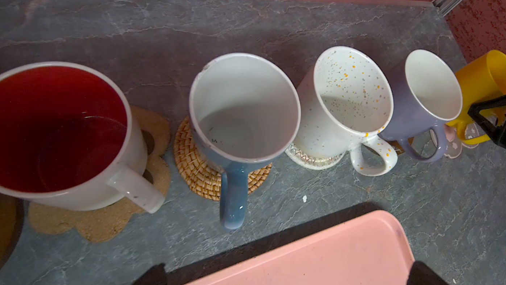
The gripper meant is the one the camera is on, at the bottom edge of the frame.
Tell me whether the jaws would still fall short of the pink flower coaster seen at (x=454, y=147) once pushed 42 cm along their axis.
no
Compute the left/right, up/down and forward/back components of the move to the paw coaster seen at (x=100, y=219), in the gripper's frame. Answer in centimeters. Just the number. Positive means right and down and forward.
[-15.9, 6.6, 10.0]
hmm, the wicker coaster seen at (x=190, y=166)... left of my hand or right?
left
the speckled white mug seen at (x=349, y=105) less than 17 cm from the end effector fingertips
no
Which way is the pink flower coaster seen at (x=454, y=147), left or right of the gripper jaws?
right
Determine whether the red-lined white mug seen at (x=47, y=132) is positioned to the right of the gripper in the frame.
no
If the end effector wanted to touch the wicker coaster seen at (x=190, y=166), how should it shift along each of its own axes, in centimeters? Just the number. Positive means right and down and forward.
[-9.7, 5.0, 15.2]
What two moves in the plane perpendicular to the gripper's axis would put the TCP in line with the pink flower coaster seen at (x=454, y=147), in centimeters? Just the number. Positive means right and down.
[28.2, 11.0]
